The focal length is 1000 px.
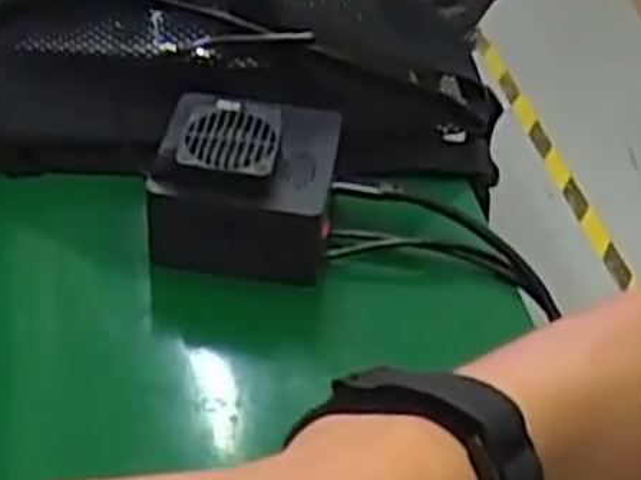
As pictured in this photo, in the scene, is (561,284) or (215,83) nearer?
(215,83)

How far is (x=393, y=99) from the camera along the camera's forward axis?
0.485 metres

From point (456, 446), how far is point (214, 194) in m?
0.203

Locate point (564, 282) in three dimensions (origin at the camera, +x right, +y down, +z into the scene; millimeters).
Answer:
(401, 70, 1686)

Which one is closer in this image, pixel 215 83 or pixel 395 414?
pixel 395 414

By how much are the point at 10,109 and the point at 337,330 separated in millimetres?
191

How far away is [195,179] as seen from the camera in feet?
1.355

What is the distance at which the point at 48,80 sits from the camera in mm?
479

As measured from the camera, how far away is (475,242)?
454 millimetres

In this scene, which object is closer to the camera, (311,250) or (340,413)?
(340,413)

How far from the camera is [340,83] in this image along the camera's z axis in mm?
464

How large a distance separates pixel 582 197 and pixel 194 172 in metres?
1.398

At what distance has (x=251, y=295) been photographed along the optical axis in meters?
0.450

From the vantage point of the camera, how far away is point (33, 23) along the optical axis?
0.475m

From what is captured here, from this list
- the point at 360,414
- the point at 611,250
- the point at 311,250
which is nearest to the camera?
the point at 360,414

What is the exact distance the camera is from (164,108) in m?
0.482

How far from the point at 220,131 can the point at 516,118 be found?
1464 mm

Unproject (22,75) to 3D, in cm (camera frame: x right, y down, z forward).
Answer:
(-14.5, -8.0, 47.7)

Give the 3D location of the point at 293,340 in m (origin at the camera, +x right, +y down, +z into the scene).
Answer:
(-0.012, 0.045, 0.452)

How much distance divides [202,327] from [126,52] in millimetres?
139

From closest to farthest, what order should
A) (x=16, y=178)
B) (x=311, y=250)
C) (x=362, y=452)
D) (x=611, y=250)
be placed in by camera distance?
1. (x=362, y=452)
2. (x=311, y=250)
3. (x=16, y=178)
4. (x=611, y=250)

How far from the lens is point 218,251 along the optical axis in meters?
0.439

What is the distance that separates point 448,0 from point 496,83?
0.940 meters
